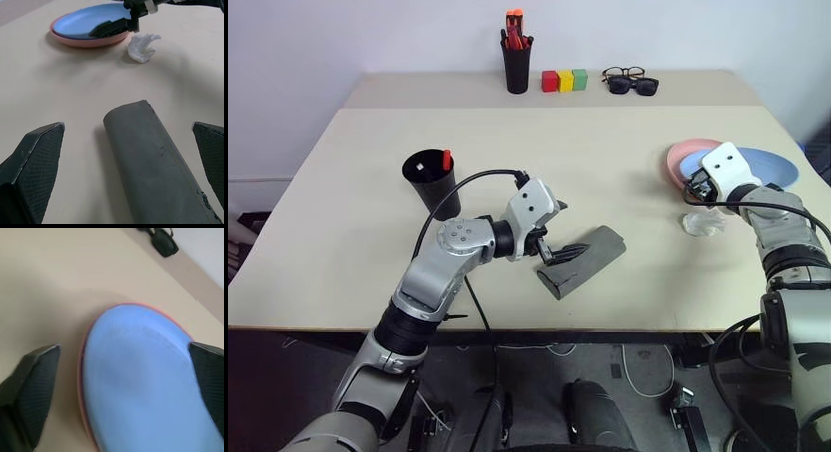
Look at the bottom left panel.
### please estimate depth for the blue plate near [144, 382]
19.6 centimeters

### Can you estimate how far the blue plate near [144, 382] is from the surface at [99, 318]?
8.1 centimeters

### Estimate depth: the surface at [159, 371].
22.0 centimeters

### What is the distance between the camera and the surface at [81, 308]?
20.6 centimeters

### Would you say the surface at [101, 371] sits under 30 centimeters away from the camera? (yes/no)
yes

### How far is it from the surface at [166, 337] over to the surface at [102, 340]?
11.1 centimeters

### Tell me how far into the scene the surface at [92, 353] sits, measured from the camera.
15.8 centimeters

